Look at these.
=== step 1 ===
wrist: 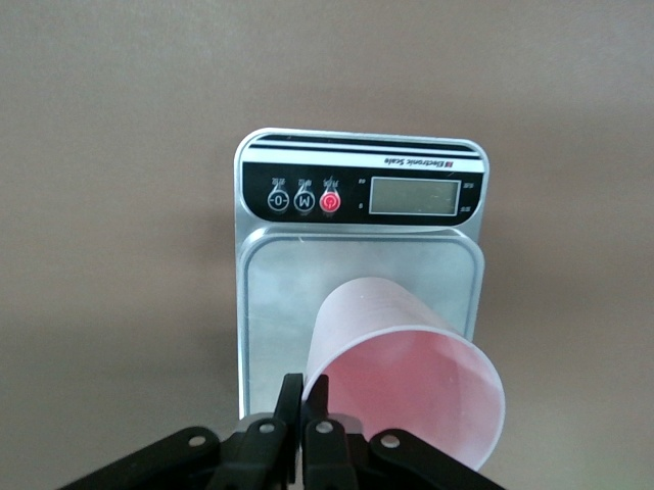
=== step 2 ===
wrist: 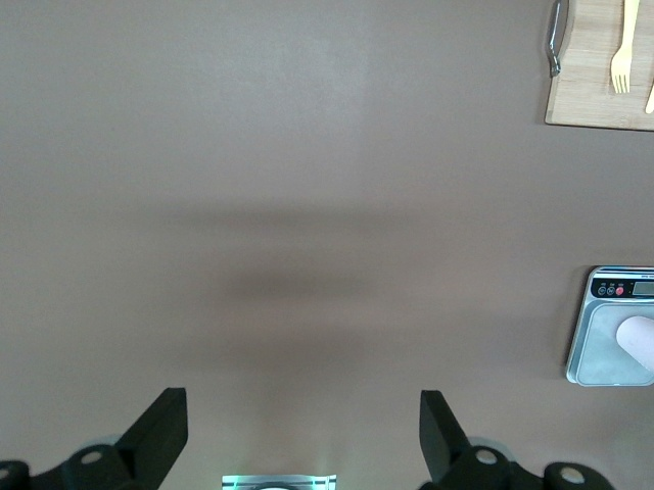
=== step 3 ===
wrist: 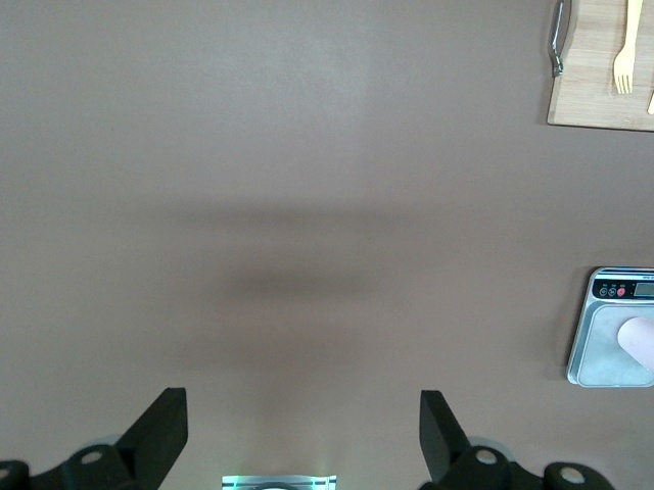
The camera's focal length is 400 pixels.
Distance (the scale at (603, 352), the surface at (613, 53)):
43cm
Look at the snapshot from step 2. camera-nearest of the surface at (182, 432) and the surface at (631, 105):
the surface at (182, 432)
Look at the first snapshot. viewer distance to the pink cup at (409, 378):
19cm
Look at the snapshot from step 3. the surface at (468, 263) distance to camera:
59cm
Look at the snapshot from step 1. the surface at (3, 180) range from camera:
22cm
